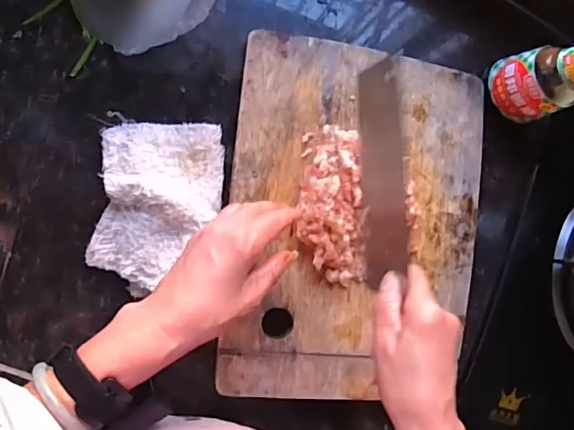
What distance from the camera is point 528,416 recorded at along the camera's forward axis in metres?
0.537

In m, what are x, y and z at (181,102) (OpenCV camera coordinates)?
(-0.097, -0.108, 0.469)

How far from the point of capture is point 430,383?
0.325 meters

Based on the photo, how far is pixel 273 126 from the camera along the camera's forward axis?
46.7 centimetres

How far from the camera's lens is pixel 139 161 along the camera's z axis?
1.445ft

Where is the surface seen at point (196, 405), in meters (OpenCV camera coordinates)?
(-0.087, 0.182, 0.467)

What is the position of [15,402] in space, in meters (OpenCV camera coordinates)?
(-0.176, 0.115, 0.282)

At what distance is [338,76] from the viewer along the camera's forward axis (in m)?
0.481

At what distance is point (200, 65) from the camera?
0.476 m

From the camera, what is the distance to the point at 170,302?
1.099ft

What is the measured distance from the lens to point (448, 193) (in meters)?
0.501

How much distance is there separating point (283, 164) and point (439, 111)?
172 millimetres

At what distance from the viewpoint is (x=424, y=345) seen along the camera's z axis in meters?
0.331
